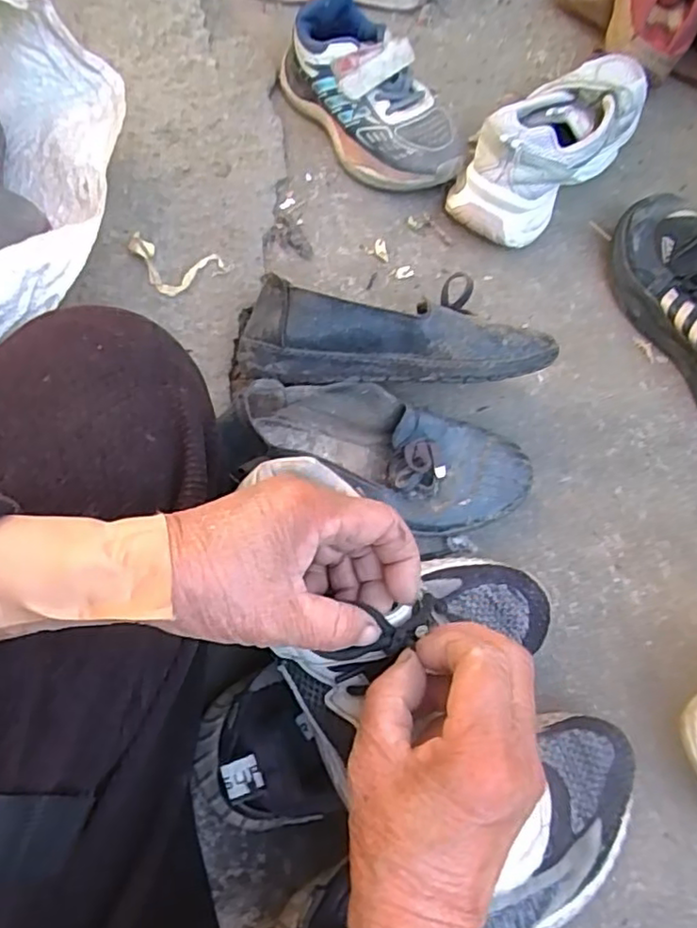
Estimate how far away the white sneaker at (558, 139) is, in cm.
56.0
